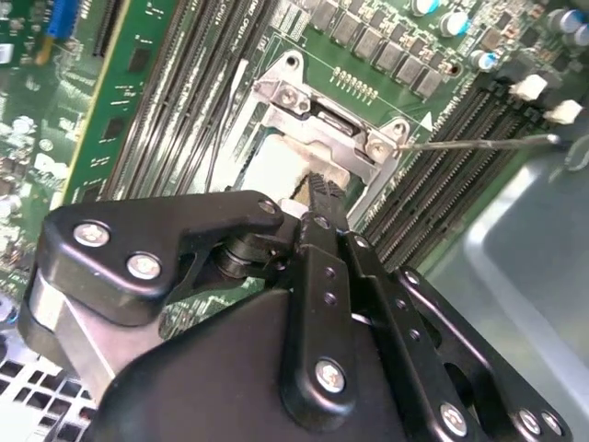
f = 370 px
the spot at (359, 312) or the spot at (30, 99) nearer to camera

spot at (359, 312)

Looking at this photo, what's the depth of the spot at (294, 404)? In mm, please. Just the number.

58

I need to know: is the spot at (446, 390) nearer the camera than the spot at (75, 384) is? Return a boolean.

True

Work out how far the spot at (41, 342) is from the camera's viewpoint. In mm, please. Just the number.

75

Tell me how far into the scene the spot at (236, 290) sits, measured from the camera. In mm, please. Just the number.

209

Give an estimate of the distance between the spot at (30, 99) and the spot at (41, 342). In mm, please. Just the number.

132

Estimate how far the spot at (75, 384) lies from the spot at (446, 390) in the physical scene. In mm, please. Just the number.

267

